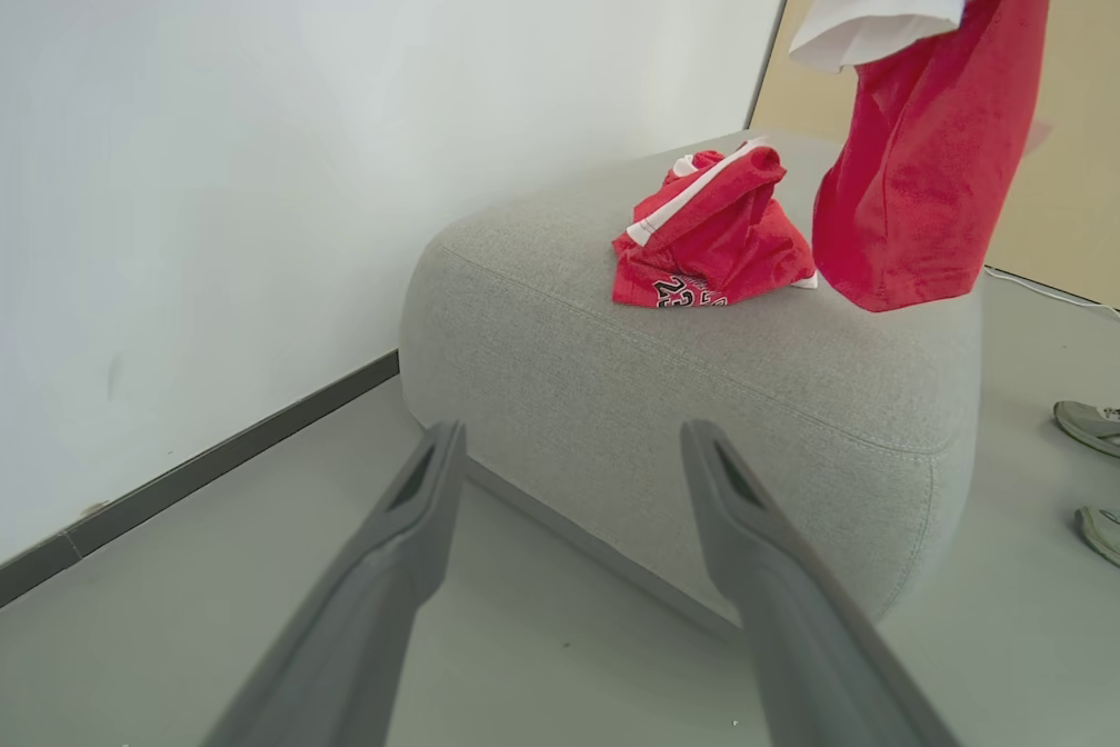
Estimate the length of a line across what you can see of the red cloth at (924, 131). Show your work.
Real span ≈ 9.1 cm
Edge pixels: (855, 110), (1018, 161)
Apparent span = √((1018 − 855)² + (161 − 110)²) = 171 px
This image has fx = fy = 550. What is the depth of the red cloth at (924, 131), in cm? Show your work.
Depth = focal length × real span ÷ apparent span = 550 × 9.1 ÷ 171 = 29.3 cm
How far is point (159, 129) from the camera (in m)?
0.47
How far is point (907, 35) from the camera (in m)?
0.27
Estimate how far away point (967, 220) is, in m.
0.30
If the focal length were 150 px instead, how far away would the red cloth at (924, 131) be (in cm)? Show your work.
Depth = focal length × real span ÷ apparent span = 150 × 9.1 ÷ 171 = 8.0 cm
